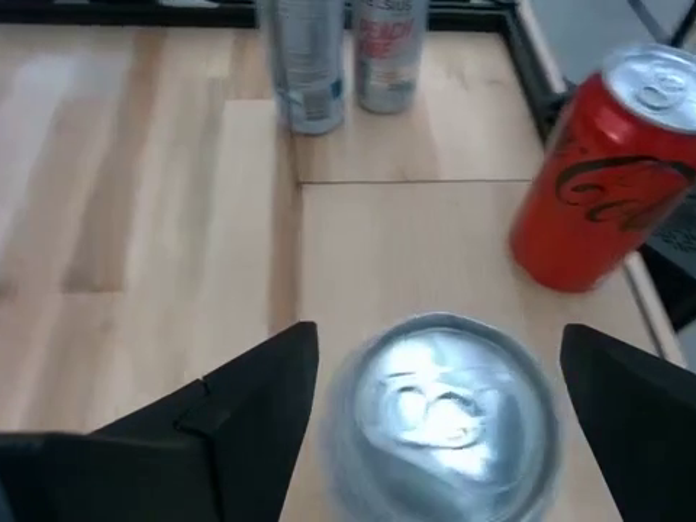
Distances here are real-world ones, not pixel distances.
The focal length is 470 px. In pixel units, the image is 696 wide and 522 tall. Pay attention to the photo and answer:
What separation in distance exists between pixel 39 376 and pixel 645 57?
35.1 centimetres

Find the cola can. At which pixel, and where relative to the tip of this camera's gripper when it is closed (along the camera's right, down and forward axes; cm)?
[618, 166], offset (8.7, -5.8, 7.1)

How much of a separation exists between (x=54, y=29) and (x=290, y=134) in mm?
255

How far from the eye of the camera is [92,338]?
299mm

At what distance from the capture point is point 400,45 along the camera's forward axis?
0.349 metres

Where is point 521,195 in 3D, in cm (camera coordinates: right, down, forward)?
(11.5, -4.4, 30.2)

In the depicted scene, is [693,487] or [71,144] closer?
[693,487]

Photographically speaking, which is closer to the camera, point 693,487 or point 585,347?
point 693,487

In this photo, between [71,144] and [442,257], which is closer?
[442,257]

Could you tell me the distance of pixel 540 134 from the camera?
15.53 inches

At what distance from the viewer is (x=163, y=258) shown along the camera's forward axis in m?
0.331

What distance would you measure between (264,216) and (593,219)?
0.739 feet

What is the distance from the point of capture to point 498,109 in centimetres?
41.1

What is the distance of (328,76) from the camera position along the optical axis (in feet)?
1.137

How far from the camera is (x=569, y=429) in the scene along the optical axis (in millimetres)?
222

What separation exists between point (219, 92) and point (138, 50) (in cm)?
9.6

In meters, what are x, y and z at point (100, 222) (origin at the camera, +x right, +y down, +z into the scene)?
(-0.171, -0.027, 0.346)

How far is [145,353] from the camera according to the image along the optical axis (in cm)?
29.4
